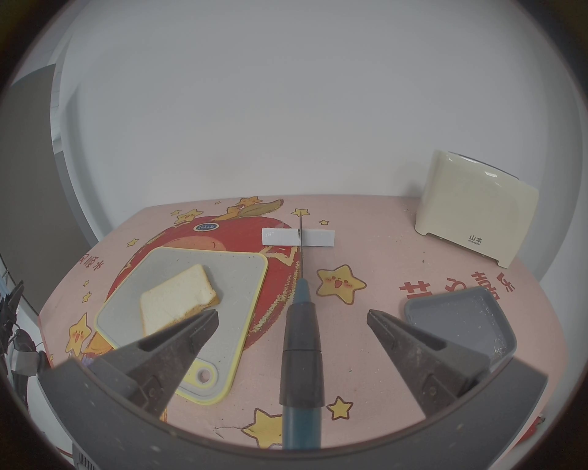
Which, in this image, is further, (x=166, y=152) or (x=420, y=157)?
(x=166, y=152)

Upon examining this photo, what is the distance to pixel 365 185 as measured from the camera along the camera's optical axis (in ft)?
1.28

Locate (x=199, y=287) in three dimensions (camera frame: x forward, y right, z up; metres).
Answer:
(0.166, -0.111, -0.062)

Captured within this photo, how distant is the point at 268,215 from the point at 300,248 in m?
0.13

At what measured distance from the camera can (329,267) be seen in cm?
20.2

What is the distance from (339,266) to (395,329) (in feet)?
0.45

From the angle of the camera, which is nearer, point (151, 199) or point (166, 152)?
point (166, 152)

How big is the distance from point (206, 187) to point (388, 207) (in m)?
0.49

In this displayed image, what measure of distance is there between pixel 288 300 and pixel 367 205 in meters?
0.29

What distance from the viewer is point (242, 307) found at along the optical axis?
0.514 feet

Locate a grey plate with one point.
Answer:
(463, 320)

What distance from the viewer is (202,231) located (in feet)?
0.97

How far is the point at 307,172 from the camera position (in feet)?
1.27

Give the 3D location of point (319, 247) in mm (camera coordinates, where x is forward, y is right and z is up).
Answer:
(237, 39, -19)

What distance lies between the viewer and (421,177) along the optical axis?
35.6 cm

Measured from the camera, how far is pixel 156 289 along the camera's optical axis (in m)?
0.16

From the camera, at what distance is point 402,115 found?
27.6cm

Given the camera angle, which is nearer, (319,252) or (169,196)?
(319,252)
